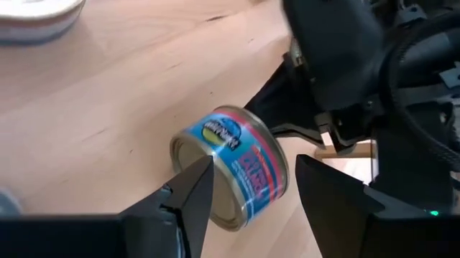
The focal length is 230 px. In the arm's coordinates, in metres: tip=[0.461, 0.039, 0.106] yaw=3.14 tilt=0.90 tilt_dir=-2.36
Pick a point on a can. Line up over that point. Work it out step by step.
Can: at (231, 136)
Going straight down, the gripper lands at: (152, 174)
Error right in the image ≈ 0.009 m
Error up in the image ≈ 0.020 m
Image right, in the arm's axes = (cos(yaw), sin(yaw)) = (cos(3.14), sin(3.14)) = (-1.000, 0.002)
Image up, in the arm's axes = (-sin(yaw), cos(yaw)) = (-0.002, -1.000)
Move = error right × image right + error up × image up = 0.009 × (-1.000, 0.002) + 0.020 × (-0.002, -1.000) = (-0.009, -0.020) m
Target = tip + move = (0.461, 0.039) + (-0.009, -0.020) = (0.452, 0.019) m
Distance to move = √((-0.009)² + (-0.020)²) = 0.022 m
Lined up before moving (within 0.02 m)? 0.022 ≥ 0.02, so no
